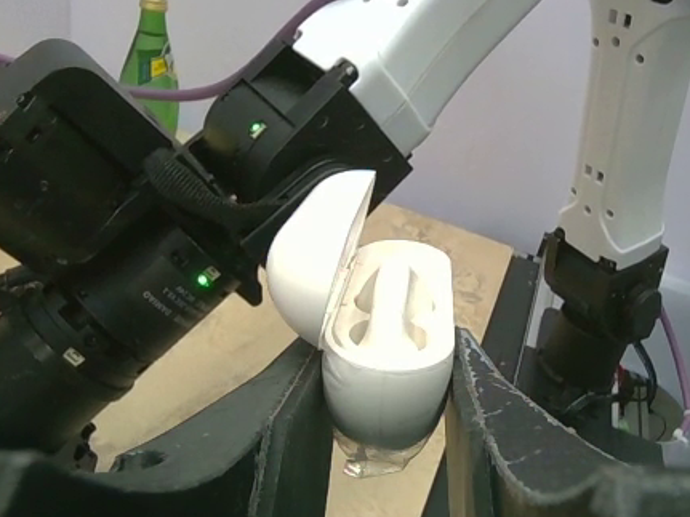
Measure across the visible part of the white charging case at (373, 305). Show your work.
Physical size ≈ 5.4 cm
Opposite edges: (316, 189), (434, 427)
Apparent size = √((434 − 316)² + (427 − 189)²) = 266 px
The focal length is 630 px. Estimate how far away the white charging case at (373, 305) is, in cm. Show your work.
Distance from the camera = focal length × physical size / apparent size = 630 × 5.4 / 266 = 12.8 cm
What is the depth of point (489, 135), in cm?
77.8
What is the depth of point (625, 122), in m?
0.387
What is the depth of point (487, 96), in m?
0.760
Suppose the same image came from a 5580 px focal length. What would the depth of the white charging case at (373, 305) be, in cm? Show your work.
Distance from the camera = focal length × physical size / apparent size = 5580 × 5.4 / 266 = 113.3 cm
